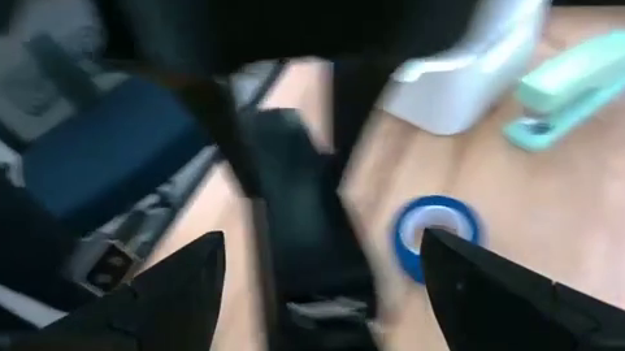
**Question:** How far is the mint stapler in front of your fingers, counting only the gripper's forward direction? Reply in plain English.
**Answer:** Projected onto the approach axis, the distance from the fingertips to the mint stapler comes to 8.2in.

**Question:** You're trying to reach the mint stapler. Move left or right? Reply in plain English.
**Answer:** Relative to the end effector, the mint stapler falls on the right.

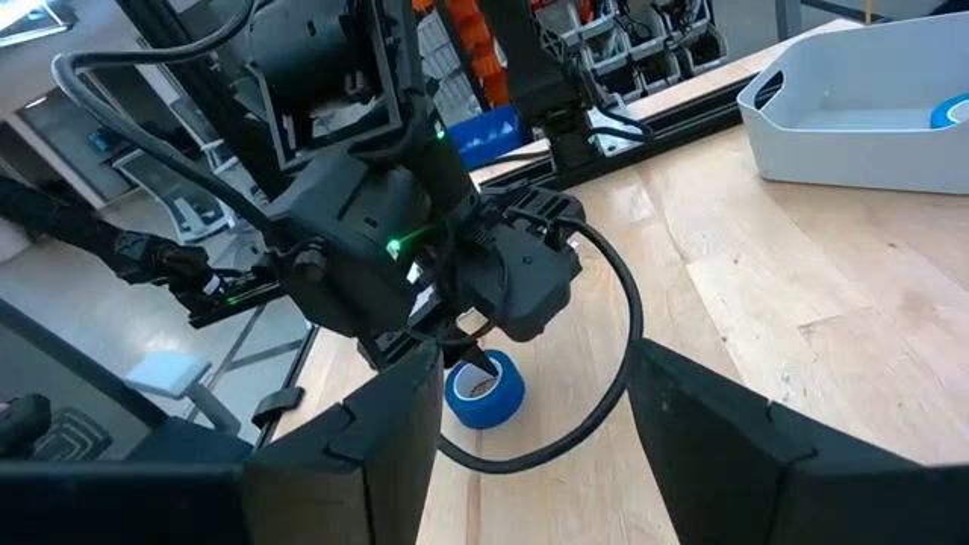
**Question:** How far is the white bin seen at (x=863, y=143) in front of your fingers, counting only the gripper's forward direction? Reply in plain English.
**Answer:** Projected onto the approach axis, the distance from the fingertips to the white bin comes to 11.3in.

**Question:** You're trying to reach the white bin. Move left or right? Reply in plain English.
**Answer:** Relative to the end effector, the white bin falls on the right.

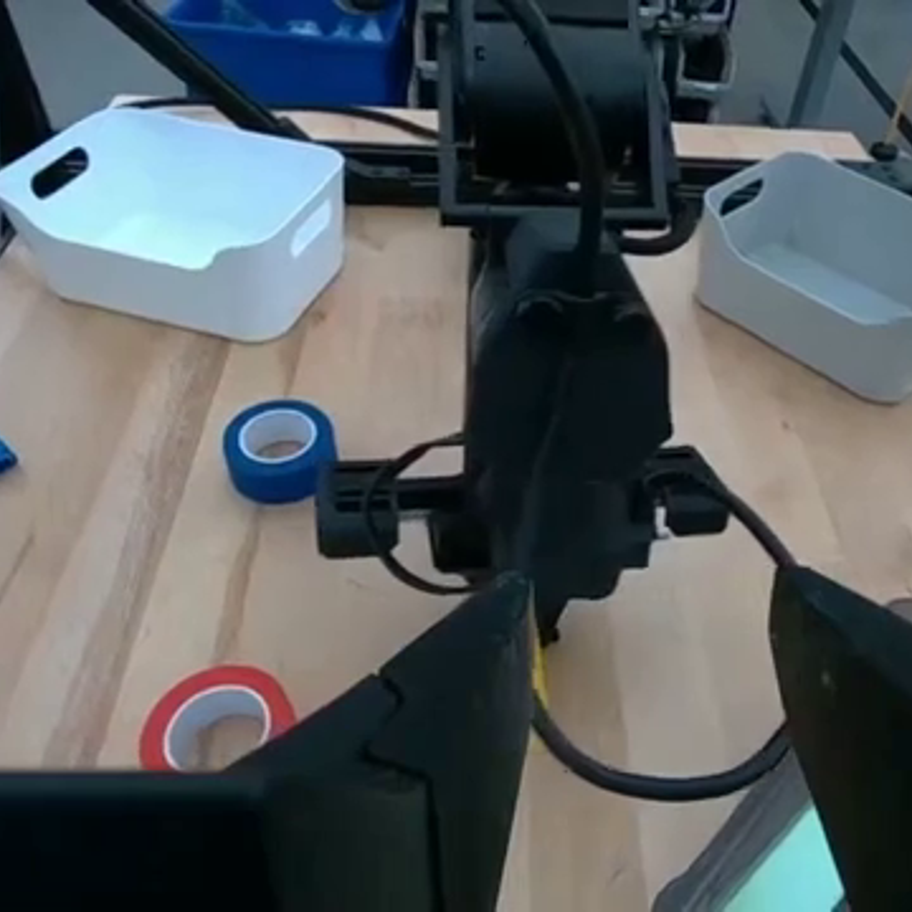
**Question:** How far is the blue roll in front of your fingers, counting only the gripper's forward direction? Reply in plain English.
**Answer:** Projected onto the approach axis, the distance from the fingertips to the blue roll comes to 14.0in.

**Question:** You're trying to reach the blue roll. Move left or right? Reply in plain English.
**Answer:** Relative to the end effector, the blue roll falls on the left.

